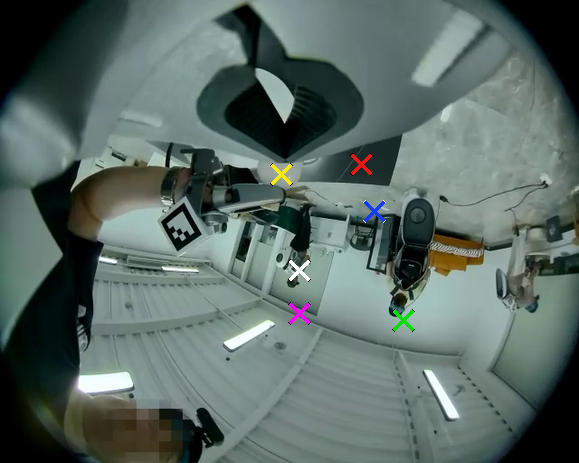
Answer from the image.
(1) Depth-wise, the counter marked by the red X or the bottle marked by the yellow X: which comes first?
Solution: the bottle
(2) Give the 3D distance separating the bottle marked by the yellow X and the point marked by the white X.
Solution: 255 centimeters
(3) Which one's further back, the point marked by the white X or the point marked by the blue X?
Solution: the point marked by the white X
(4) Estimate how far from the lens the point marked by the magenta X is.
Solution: 327 centimeters
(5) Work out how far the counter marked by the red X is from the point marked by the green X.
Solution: 369 centimeters
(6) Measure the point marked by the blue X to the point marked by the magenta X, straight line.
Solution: 303 centimeters
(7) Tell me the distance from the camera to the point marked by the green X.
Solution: 214 centimeters
